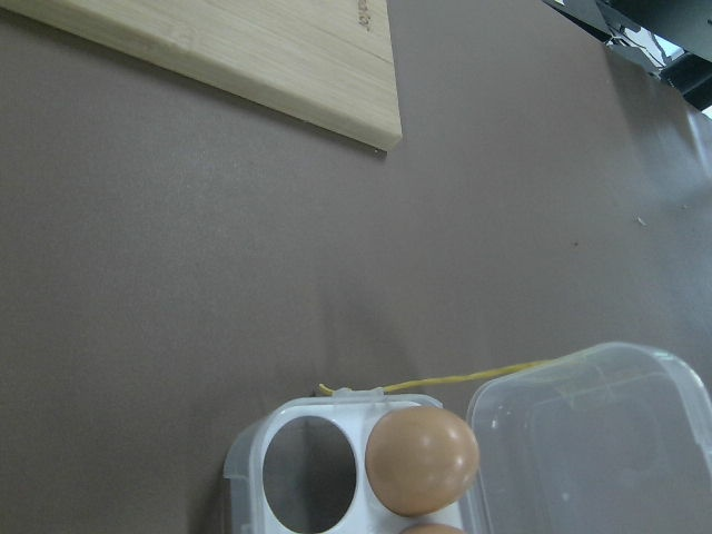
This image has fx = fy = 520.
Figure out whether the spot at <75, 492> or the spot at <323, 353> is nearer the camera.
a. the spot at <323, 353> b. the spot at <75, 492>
b.
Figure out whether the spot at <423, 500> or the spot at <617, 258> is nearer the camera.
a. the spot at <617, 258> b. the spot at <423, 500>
b.
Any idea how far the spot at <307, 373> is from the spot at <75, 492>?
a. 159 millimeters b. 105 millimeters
b.
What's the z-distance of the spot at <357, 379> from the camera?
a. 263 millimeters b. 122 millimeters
a.
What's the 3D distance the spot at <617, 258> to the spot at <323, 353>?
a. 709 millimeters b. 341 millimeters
b.
